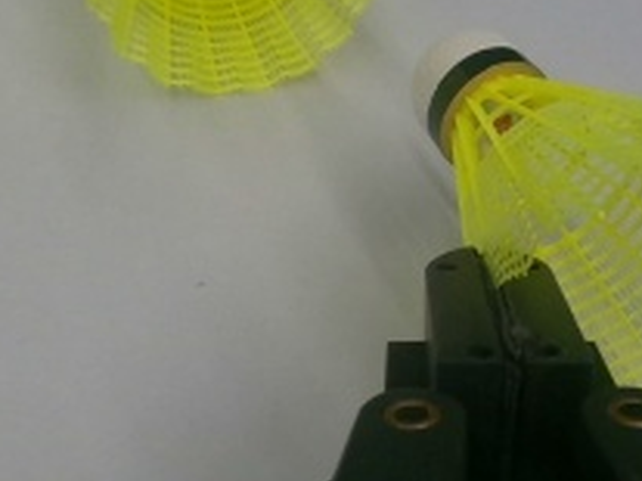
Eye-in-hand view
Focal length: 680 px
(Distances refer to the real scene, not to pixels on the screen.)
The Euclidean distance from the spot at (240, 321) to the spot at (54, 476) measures 44 mm.
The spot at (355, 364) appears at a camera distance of 142 mm.
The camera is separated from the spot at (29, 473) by 126 mm.
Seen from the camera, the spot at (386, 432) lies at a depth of 67 mm.
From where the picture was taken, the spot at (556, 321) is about 83 mm away.
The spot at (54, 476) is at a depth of 126 mm.
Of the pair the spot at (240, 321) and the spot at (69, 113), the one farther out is the spot at (69, 113).
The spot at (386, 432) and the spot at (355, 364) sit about 76 mm from each other.
